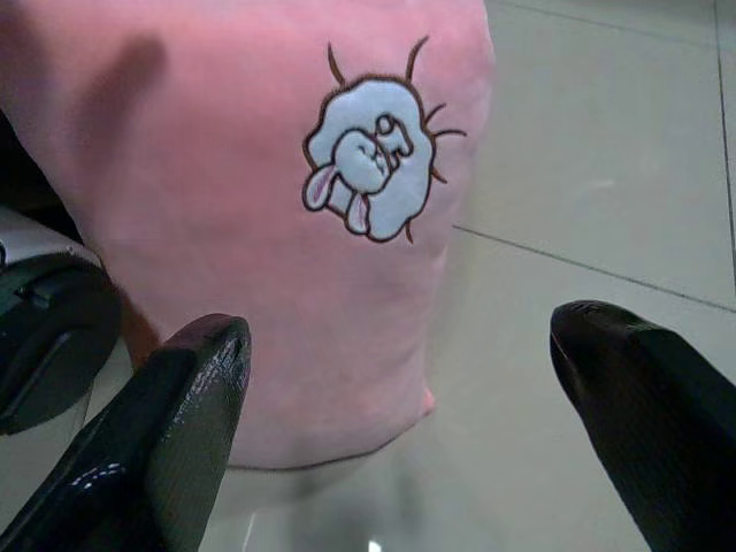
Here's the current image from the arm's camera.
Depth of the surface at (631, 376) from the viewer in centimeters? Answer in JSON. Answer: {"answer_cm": 7.5}
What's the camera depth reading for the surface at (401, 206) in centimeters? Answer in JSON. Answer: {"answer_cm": 24.0}
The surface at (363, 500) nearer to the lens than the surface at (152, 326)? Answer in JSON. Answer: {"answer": false}
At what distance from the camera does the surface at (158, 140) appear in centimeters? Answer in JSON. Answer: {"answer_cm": 19.5}
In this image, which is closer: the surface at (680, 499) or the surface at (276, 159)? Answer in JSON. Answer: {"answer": "surface at (680, 499)"}
